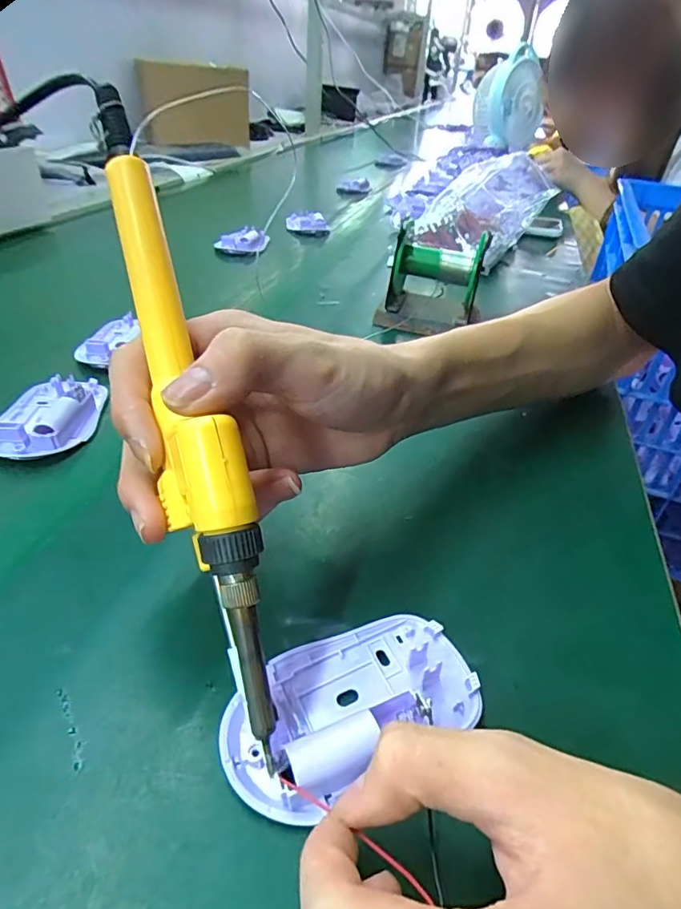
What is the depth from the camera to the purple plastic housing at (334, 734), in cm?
20.0
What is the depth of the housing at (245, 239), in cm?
67.2
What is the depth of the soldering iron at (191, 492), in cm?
18.2
